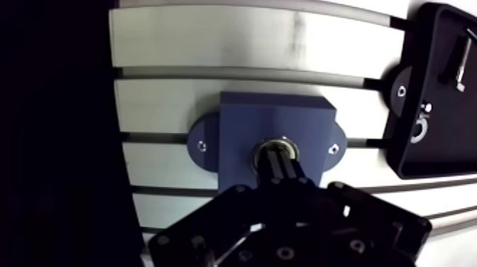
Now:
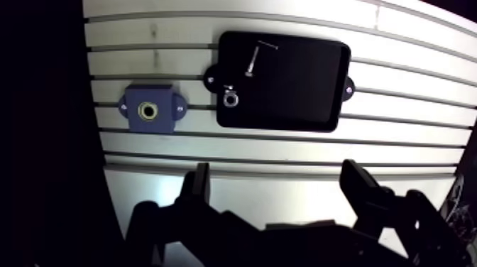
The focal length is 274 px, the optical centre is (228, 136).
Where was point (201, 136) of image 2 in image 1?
hidden
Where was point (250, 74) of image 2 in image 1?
[462, 86]
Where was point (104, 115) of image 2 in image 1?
[147, 161]
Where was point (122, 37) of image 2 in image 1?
out of view
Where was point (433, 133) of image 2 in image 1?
out of view
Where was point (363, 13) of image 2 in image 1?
out of view
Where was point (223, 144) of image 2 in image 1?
hidden
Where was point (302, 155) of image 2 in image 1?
[457, 203]
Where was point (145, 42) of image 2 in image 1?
out of view
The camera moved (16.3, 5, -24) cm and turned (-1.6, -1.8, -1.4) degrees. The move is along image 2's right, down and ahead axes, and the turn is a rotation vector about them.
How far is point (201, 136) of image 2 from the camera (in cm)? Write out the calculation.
In image 1: hidden, so can't triangulate
Depth ≈ 46.8 cm
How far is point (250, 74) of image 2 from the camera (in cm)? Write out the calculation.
In image 1: (462, 86)
Lens distortion: too large to triangulate
Depth ≈ 39.0 cm
